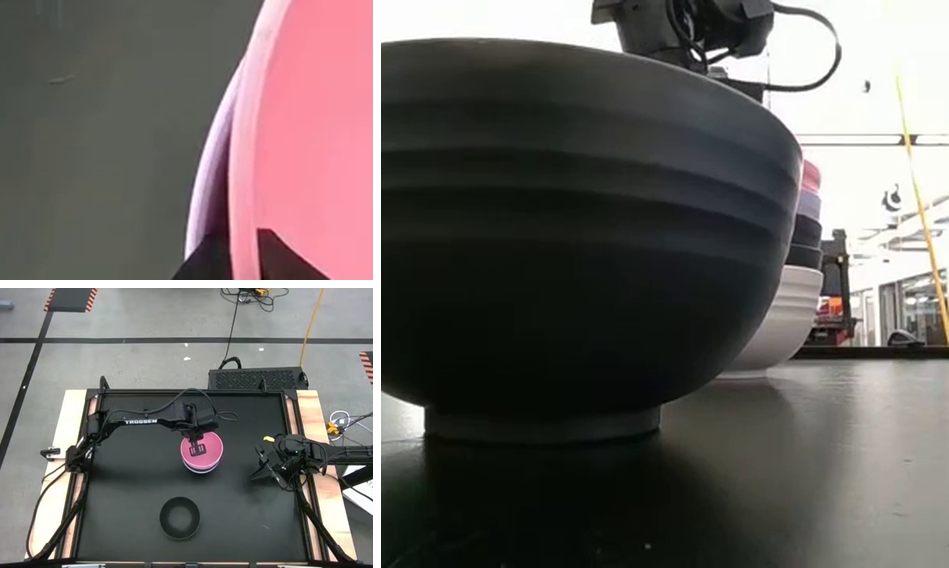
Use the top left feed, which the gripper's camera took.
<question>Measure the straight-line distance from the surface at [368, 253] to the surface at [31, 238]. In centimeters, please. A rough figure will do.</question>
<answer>15</answer>
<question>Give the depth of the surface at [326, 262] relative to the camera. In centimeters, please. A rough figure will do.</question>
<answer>12</answer>
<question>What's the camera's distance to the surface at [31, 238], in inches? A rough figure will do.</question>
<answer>9</answer>
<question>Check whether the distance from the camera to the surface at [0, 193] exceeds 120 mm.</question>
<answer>Yep</answer>
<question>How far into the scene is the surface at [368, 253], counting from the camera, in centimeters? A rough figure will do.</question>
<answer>13</answer>
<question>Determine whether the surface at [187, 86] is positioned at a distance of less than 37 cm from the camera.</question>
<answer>Yep</answer>
